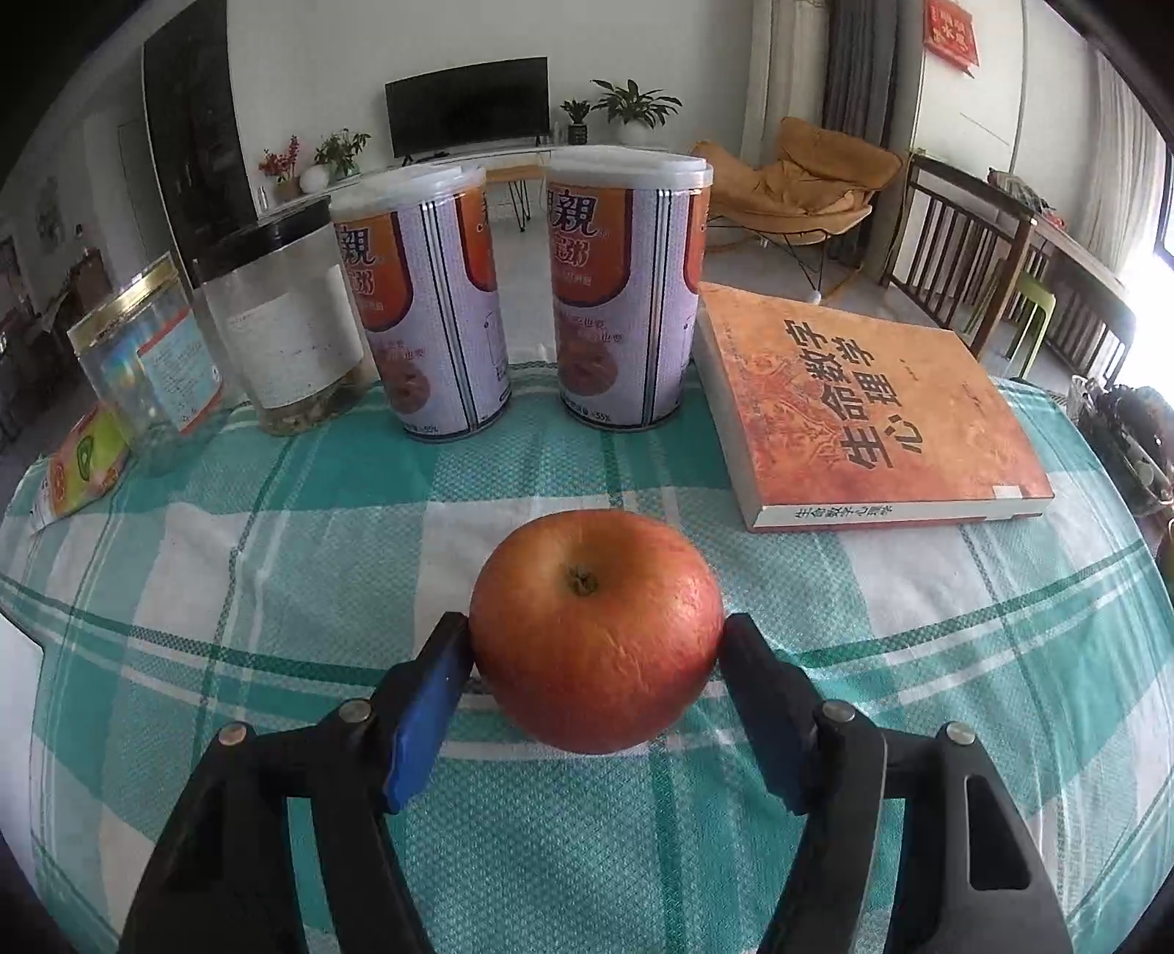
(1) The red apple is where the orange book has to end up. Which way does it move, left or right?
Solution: left
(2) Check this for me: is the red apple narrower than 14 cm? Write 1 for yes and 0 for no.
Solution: 1
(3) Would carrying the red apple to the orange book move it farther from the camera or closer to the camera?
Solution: farther
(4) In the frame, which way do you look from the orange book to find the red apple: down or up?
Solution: down
